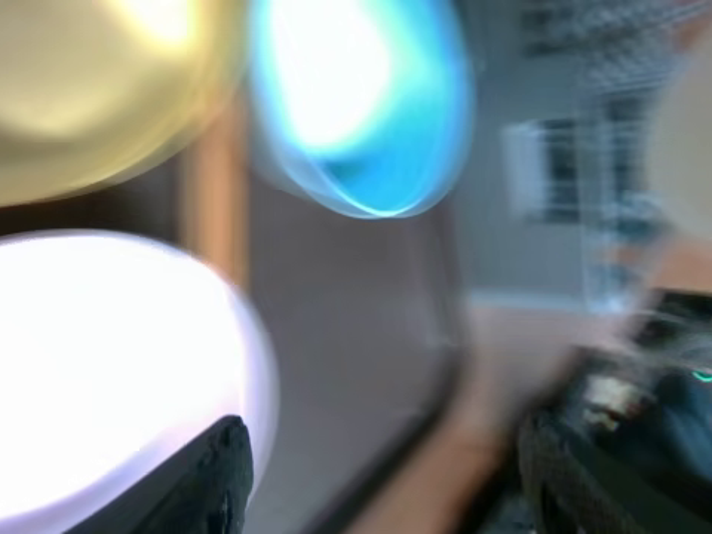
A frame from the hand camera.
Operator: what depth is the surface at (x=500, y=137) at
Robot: approx. 28.8 cm
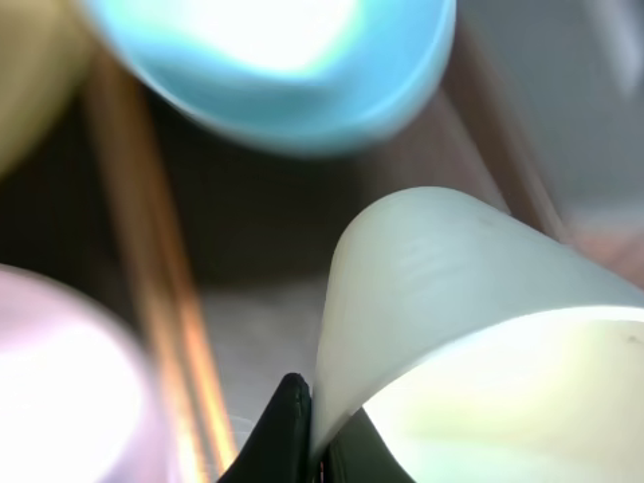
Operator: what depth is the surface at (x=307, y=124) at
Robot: approx. 18.1 cm
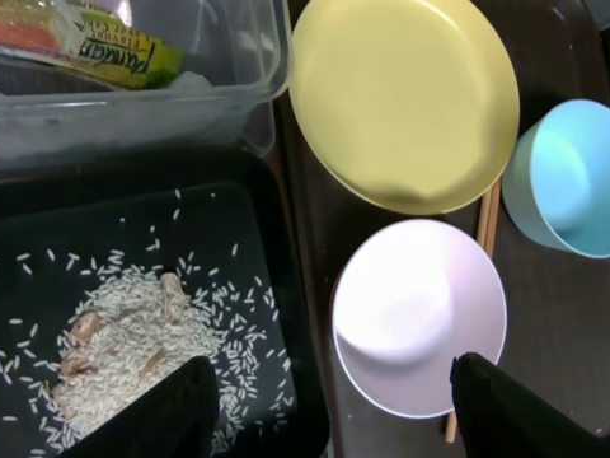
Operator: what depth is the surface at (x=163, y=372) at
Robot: approx. 24.4 cm
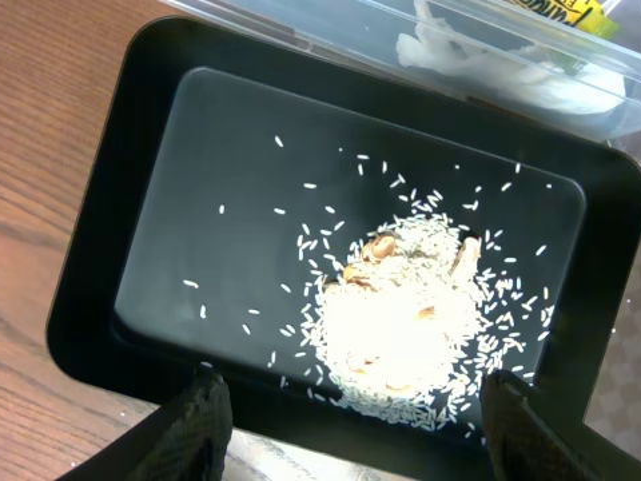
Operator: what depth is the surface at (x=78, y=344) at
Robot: approx. 23.5 cm
